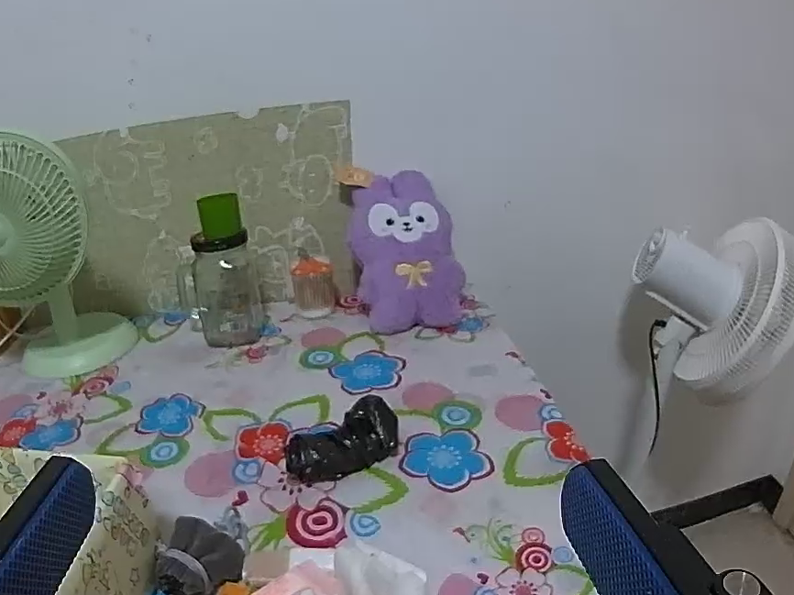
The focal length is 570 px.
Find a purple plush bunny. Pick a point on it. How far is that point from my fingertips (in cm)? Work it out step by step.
Where the fingertips would meet: pixel (330, 457), depth ≈ 12.9 cm
Purple plush bunny: pixel (400, 234), depth ≈ 68.9 cm
Ahead = object depth - fingertip depth = 68.9 - 12.9 = 56.0 cm
Right of the fingertips ≈ 9.0 cm
Down from the fingertips ≈ -12.0 cm
Distance = √(ahead² + right² + down²) = √(56.0² + 9.0² + (-12.0)²) = 58.0 cm
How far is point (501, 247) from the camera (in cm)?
80.7
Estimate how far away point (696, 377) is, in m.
0.663
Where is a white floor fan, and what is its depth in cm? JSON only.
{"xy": [735, 300], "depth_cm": 62.9}
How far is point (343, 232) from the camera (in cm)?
79.5
